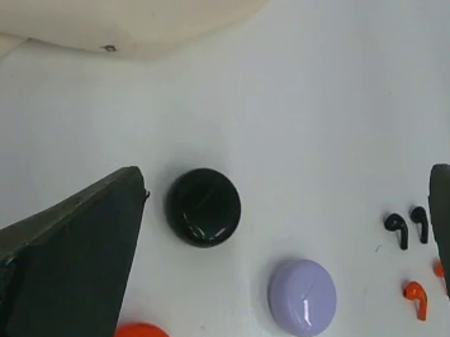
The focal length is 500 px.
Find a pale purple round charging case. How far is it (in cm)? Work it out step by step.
Position in the image: (302, 295)
Opposite edges: (302, 260), (302, 336)
Size in the image = 336 - 260 = 76 px
Real size ≈ 4.7 cm
Depth = focal length · real size / size in the image = 500 · 4.7 / 76 = 30.9 cm
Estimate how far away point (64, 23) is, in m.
0.26
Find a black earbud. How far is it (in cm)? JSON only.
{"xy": [394, 223], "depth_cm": 41.4}
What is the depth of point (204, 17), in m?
0.34
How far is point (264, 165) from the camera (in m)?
0.36
